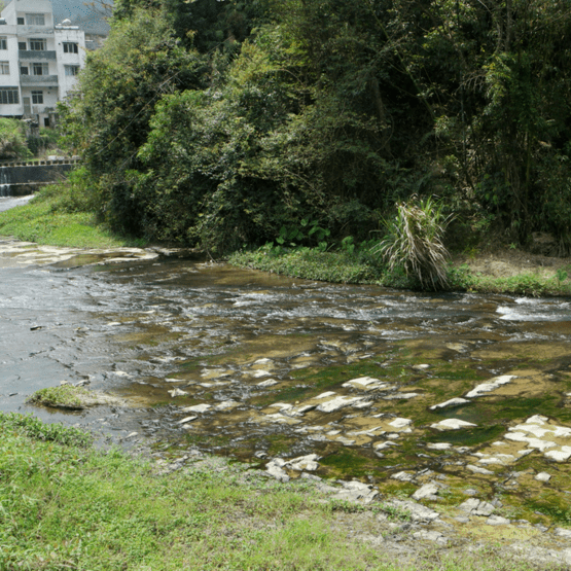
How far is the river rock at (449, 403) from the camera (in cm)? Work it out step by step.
Edge pixels: (429, 408), (468, 399)
Real size ~ 36.6 cm
Size in the image = sqrt((468 - 429)**2 + (408 - 399)**2) = 40 px
Focal length ~ 710 px
Depth = focal length * real size / size in the image = 710 * 36.6 / 40 = 649.6 cm
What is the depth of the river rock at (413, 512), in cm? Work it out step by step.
Edge pixels: (390, 501), (436, 519)
Real size ~ 30.1 cm
Size in the image = sqrt((436 - 390)**2 + (519 - 501)**2) = 49 px
Depth = focal length * real size / size in the image = 710 * 30.1 / 49 = 436.1 cm
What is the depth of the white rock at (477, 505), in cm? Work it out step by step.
Edge pixels: (461, 502), (493, 512)
Real size ~ 20.7 cm
Size in the image = sqrt((493 - 461)**2 + (512 - 502)**2) = 34 px
Depth = focal length * real size / size in the image = 710 * 20.7 / 34 = 432.3 cm
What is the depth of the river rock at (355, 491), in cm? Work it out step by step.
Edge pixels: (332, 496), (378, 491)
Real size ~ 30.6 cm
Size in the image = sqrt((378 - 332)**2 + (496 - 491)**2) = 46 px
Depth = focal length * real size / size in the image = 710 * 30.6 / 46 = 472.3 cm
